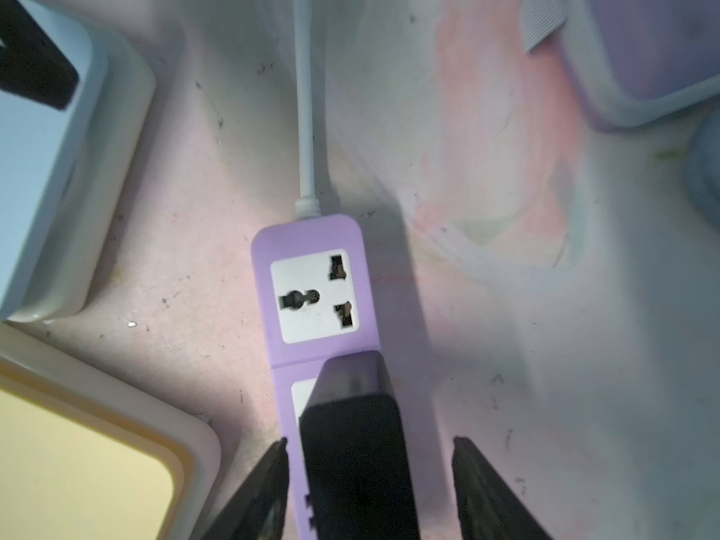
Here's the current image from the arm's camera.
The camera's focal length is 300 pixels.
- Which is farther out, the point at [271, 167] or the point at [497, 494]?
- the point at [271, 167]
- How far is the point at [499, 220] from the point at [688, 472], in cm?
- approximately 16.9 centimetres
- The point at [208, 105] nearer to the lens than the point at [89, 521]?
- nope
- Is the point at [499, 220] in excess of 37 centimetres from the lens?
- nope
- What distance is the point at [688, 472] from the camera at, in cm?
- approximately 16.3 centimetres
